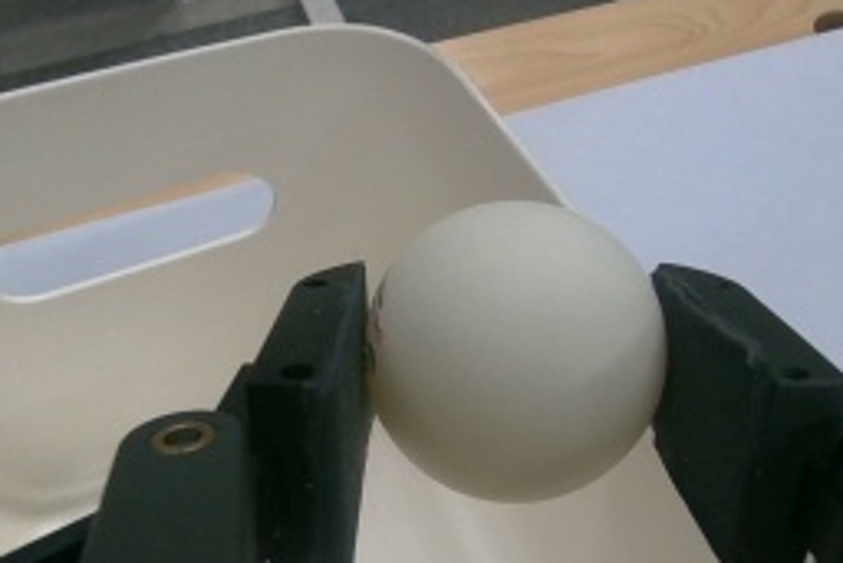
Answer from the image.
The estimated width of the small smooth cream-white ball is 4.3 cm.
